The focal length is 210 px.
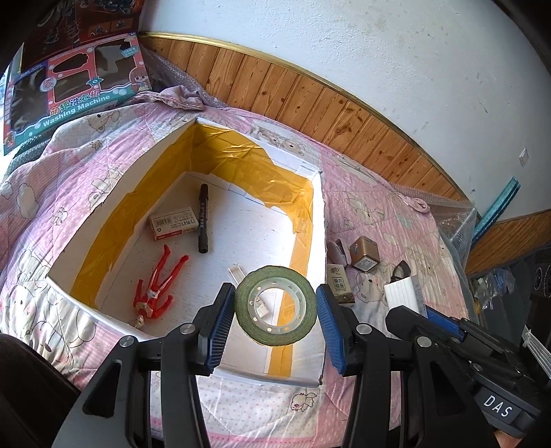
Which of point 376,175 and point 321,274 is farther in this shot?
point 376,175

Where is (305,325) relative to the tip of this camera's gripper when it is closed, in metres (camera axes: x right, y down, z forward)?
(0.018, 0.018, -0.017)

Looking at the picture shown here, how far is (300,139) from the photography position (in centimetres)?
67.1

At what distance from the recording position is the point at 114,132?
357mm

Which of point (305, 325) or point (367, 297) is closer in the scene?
point (305, 325)

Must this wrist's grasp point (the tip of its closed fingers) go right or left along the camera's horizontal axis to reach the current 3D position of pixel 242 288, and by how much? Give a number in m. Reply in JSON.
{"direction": "left", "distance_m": 0.018}

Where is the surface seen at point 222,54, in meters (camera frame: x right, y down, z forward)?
(-0.170, -0.577, 0.485)

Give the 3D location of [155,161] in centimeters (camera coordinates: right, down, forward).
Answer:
(-15.5, -9.3, 23.2)

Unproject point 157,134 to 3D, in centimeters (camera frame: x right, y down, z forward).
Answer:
(-28.4, -23.8, 41.3)

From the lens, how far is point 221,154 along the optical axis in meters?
0.333

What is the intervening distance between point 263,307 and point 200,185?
233 mm

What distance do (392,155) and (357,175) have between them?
7.28 inches

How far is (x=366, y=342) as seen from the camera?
69 millimetres

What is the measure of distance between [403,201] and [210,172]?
0.793 meters

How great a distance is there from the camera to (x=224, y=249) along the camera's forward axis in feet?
1.022

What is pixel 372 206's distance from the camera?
0.611 meters

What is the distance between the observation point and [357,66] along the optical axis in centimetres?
47.9

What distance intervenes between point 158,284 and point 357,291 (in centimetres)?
33.6

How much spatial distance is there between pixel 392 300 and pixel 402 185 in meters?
0.858

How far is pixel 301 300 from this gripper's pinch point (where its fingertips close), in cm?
2.0

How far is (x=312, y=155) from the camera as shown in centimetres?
64.6

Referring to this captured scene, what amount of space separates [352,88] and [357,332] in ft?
2.402

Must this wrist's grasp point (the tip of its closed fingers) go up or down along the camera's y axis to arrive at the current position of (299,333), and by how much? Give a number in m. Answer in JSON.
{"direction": "down", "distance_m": 0.023}

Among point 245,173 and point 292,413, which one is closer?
point 292,413

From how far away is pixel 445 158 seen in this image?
0.645 m

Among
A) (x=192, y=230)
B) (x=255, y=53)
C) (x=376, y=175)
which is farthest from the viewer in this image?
(x=376, y=175)

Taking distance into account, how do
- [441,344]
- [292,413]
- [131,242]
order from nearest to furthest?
1. [441,344]
2. [292,413]
3. [131,242]
